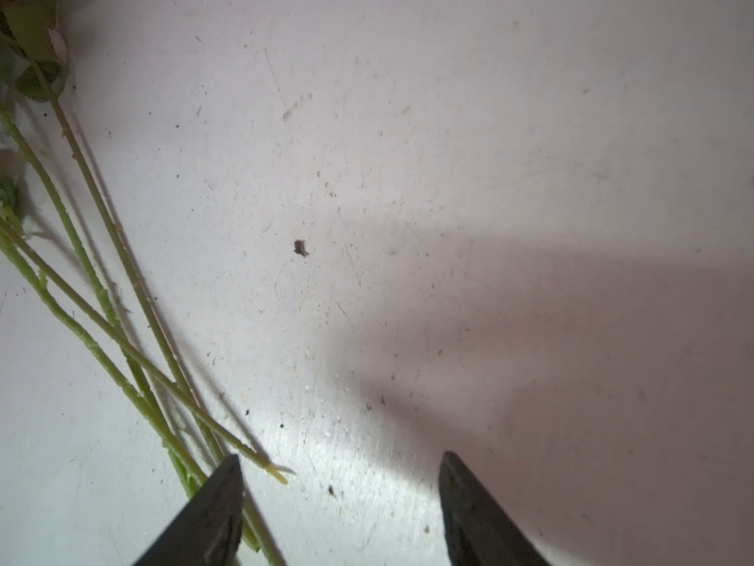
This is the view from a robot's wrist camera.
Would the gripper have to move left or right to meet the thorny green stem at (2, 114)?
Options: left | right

left

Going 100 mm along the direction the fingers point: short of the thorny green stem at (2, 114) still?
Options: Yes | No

Yes

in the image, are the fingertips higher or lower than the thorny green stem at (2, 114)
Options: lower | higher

lower

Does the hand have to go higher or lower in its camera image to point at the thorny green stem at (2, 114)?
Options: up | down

up

